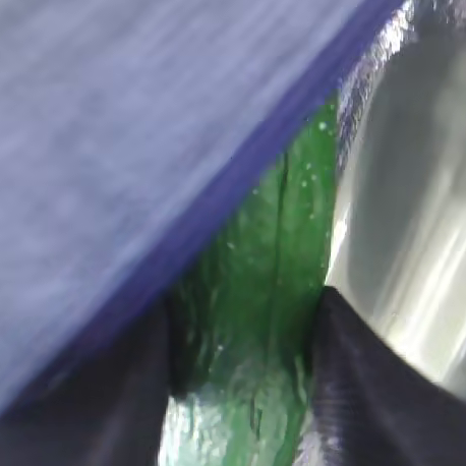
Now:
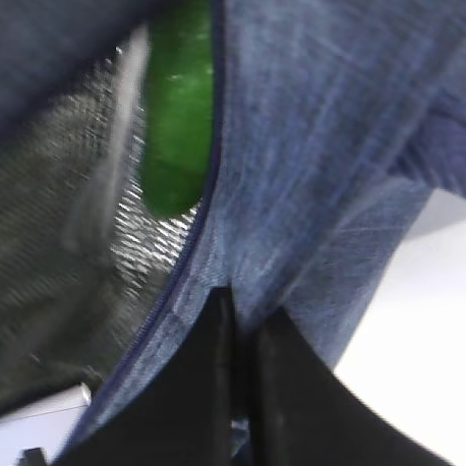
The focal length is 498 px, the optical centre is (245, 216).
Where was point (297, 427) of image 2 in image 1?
on the gripper
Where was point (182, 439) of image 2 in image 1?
on the gripper
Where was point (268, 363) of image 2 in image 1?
on the gripper
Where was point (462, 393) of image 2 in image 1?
out of view
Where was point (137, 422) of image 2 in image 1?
on the gripper
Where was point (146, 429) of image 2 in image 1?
on the gripper
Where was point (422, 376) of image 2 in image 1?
out of view
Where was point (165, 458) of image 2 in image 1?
on the gripper
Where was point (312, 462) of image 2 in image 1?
on the gripper
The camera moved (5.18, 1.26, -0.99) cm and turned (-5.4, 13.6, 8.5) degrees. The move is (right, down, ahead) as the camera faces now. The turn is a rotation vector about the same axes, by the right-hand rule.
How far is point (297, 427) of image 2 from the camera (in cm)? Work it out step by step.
Same point in image 1: it moves with the camera, so can't triangulate
Depth ≈ 6.7 cm
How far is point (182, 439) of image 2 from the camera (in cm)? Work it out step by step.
Same point in image 1: it moves with the camera, so can't triangulate
Depth ≈ 6.4 cm
